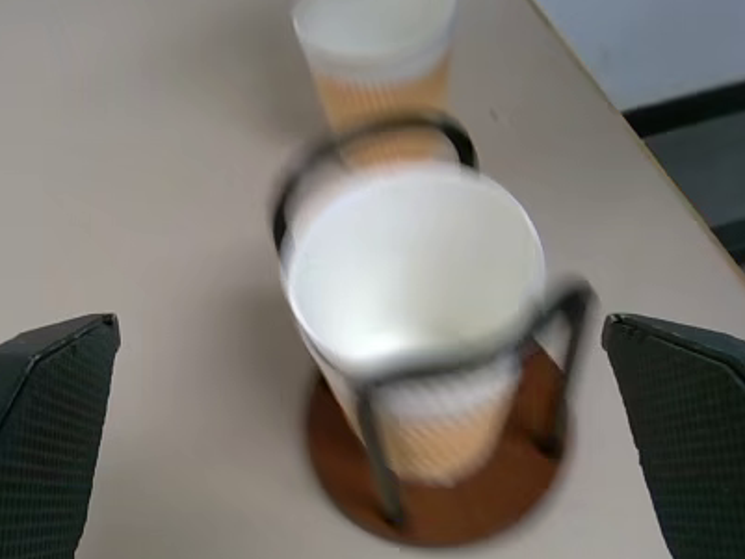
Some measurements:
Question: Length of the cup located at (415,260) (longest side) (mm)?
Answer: ~108 mm

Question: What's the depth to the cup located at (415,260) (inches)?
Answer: ~9.5 in

